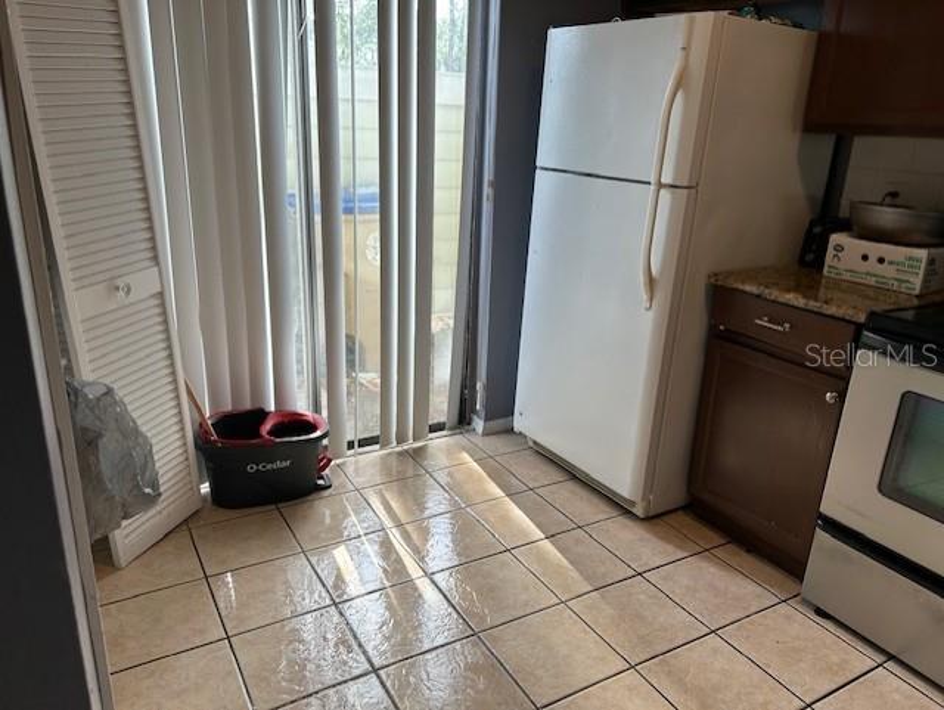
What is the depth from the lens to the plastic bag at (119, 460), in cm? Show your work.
Opposite edges: (76, 378), (103, 537)
True size across the line of sight ≈ 38.9 cm
Size in the image = √((103 − 76)² + (537 − 378)²) = 161 px
Focal length ≈ 710 px
Distance from the camera = focal length × true size / size in the image = 710 × 38.9 / 161 = 171.5 cm
